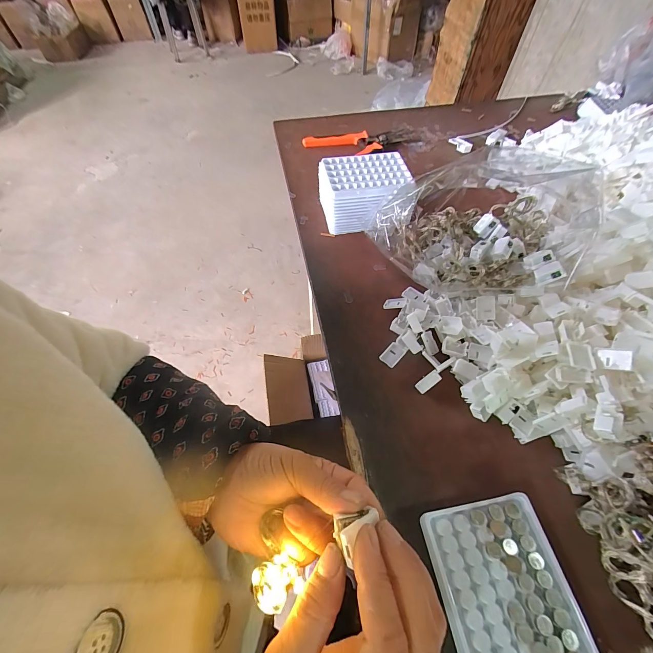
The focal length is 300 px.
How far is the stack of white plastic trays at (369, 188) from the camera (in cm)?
47.4
